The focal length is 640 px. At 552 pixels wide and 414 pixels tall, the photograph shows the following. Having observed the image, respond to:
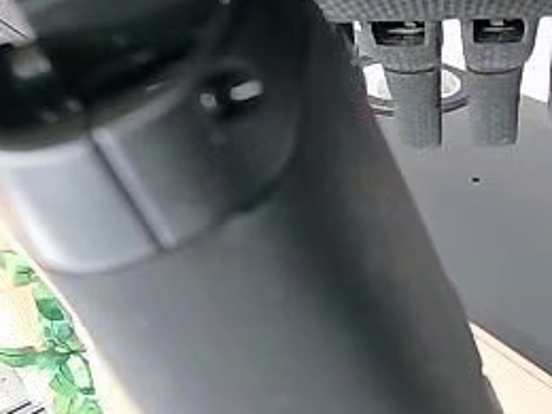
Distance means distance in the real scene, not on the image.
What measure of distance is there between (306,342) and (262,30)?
0.095ft

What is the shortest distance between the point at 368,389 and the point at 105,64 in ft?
0.129

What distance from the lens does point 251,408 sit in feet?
0.212

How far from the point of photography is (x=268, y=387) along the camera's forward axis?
64 millimetres

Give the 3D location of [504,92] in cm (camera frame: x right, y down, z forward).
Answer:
(6.5, -3.4, 17.8)

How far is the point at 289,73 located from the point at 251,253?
17mm

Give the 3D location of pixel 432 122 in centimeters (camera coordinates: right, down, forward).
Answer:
(4.4, -2.5, 18.0)

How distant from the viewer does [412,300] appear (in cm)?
6.9

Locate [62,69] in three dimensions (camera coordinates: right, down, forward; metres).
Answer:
(-0.018, -0.012, 0.060)

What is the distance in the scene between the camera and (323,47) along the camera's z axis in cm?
6.3

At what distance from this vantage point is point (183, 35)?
5.8 cm

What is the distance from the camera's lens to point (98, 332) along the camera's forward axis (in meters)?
0.068

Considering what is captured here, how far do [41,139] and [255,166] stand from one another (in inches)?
0.66

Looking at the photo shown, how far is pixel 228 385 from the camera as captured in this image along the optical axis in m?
0.064

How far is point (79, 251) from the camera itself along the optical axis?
6.0 centimetres

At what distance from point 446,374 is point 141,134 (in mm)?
42

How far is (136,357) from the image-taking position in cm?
6.6

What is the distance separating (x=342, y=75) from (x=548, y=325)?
1.500 ft
